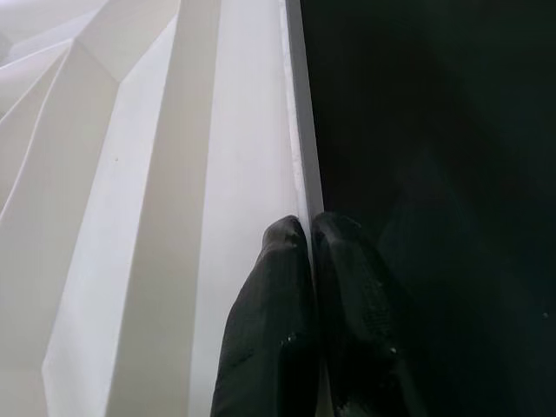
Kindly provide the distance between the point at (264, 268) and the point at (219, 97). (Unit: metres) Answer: 0.122 m
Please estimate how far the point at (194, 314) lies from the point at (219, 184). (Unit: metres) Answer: 0.055 m
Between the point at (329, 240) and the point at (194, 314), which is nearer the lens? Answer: the point at (329, 240)
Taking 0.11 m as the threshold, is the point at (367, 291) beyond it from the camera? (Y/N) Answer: N
